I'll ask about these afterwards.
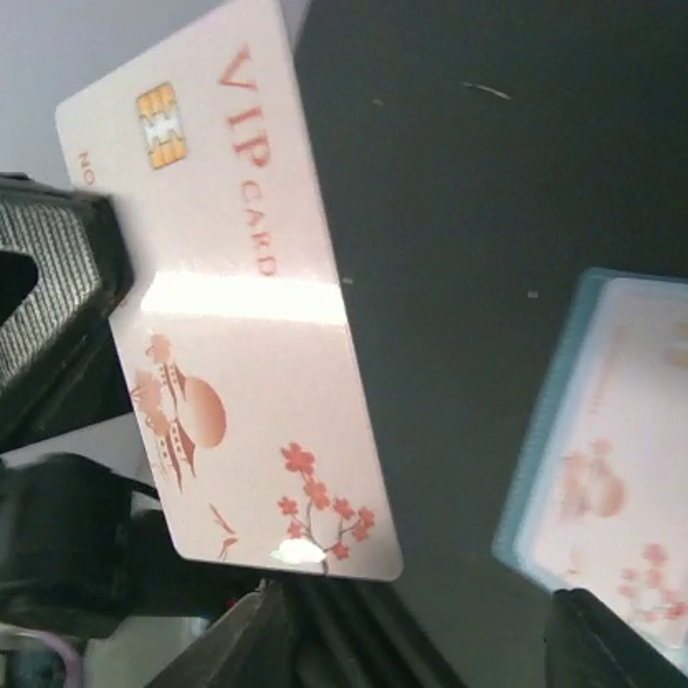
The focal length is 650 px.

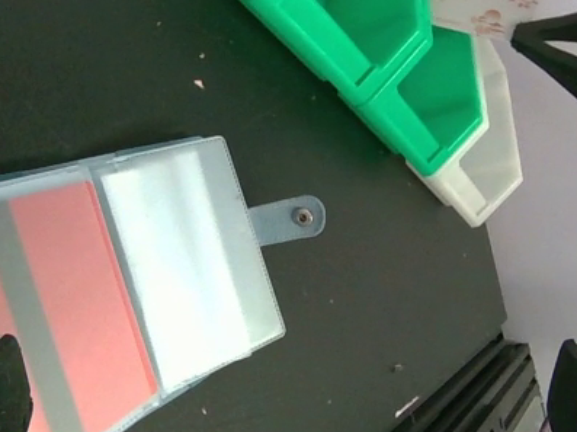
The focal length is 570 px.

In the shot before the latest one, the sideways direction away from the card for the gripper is right.
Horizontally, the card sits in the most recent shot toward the right.
